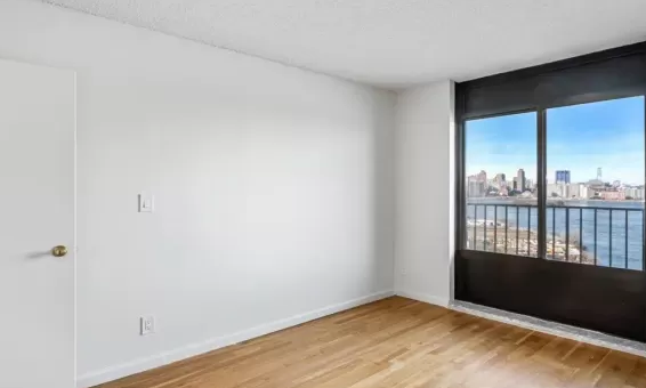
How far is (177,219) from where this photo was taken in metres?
3.16

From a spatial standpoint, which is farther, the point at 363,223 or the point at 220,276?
the point at 363,223

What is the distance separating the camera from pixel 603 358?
306 cm

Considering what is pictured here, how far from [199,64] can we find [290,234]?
66.9 inches

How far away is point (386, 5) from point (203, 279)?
2.43m

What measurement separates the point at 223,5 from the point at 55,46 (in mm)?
1092

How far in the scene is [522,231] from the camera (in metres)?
4.15

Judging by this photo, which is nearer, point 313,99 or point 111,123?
point 111,123

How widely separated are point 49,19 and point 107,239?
144cm

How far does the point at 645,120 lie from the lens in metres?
3.25

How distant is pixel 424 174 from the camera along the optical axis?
4.66 metres

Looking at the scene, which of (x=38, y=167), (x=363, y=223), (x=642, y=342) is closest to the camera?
(x=38, y=167)

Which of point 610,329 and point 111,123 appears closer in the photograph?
point 111,123

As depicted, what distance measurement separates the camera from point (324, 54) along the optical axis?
357cm

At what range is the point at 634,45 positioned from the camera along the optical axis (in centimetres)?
324

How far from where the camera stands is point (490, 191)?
14.3 feet

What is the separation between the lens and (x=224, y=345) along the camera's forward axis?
134 inches

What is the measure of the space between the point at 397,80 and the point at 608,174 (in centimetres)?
221

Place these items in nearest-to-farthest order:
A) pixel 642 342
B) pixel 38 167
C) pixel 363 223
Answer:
pixel 38 167, pixel 642 342, pixel 363 223

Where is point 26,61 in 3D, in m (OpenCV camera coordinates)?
(-1.81, -0.81, 2.56)

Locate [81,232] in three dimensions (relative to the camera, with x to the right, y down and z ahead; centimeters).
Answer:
(-158, 25, 273)

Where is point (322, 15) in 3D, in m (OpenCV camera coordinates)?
(0.00, -1.21, 2.77)

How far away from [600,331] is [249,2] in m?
3.84
